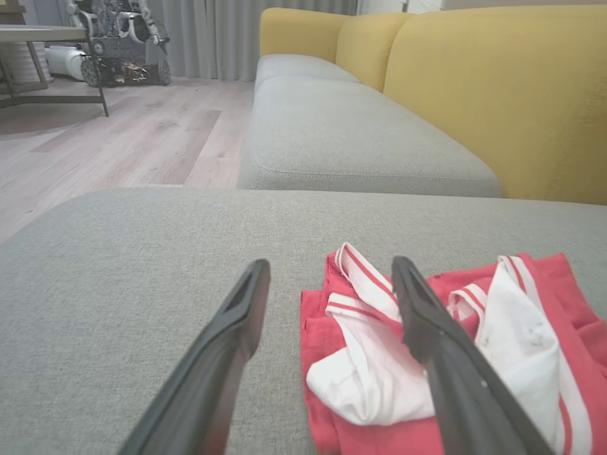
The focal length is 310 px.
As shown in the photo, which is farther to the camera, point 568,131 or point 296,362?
point 568,131

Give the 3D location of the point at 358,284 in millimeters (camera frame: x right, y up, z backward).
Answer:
(38, -39, -209)

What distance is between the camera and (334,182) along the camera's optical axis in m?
0.583

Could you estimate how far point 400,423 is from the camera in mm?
143

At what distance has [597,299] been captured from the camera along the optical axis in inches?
9.69

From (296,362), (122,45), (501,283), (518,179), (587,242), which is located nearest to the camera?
(501,283)

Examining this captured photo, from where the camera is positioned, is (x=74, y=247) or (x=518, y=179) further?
(x=518, y=179)

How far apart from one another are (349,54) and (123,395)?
2.366m

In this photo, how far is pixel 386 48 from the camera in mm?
1477

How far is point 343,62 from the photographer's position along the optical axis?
2.258 m

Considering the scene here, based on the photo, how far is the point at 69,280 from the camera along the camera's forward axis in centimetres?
26.0

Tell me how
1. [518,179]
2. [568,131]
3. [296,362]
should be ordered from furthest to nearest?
[518,179], [568,131], [296,362]

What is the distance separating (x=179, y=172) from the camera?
133.1cm

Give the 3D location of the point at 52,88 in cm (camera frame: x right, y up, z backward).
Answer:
(-195.7, 108.8, -252.1)

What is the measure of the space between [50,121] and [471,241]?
7.368 feet

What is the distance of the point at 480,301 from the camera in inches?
7.04

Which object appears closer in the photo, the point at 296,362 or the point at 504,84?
the point at 296,362

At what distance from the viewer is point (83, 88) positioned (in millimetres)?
2559

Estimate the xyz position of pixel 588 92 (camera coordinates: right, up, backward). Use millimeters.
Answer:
(514, 246, -509)

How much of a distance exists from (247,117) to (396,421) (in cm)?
222.6

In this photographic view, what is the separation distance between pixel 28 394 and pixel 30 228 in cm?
23.1

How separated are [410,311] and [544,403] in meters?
0.108

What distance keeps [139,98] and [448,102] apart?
230.1 centimetres
